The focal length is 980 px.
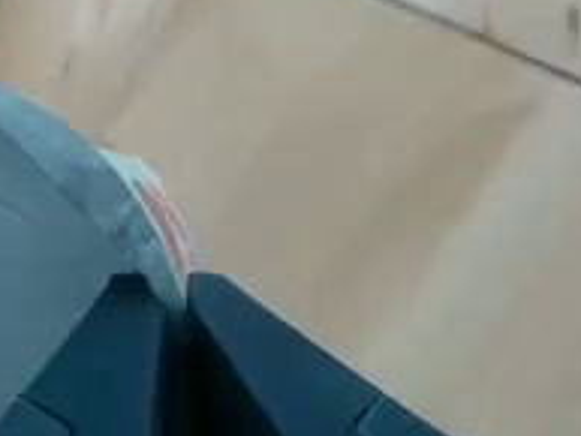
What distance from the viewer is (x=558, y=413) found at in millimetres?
243

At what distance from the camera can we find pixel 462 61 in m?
0.282

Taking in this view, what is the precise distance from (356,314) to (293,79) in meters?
0.071

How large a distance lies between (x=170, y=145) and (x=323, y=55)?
5.1cm

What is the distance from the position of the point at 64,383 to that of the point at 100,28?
0.292 m

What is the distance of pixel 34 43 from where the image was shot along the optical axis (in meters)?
0.350

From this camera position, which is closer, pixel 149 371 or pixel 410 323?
pixel 149 371

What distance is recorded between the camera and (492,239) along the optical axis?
0.856 ft

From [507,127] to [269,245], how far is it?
0.228 ft

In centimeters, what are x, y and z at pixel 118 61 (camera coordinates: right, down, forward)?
(-6.2, -5.6, 34.4)

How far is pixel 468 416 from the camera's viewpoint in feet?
0.799

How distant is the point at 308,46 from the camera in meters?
0.288

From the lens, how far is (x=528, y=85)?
277 mm

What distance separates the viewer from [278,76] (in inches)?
11.19

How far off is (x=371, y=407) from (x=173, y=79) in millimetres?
220

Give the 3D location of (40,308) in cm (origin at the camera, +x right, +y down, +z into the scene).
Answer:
(-2.9, 1.0, 10.9)

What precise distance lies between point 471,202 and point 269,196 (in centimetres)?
5.1

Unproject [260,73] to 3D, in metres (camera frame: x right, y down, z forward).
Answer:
(-0.010, -0.042, 0.285)

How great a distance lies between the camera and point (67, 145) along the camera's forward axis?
103 millimetres
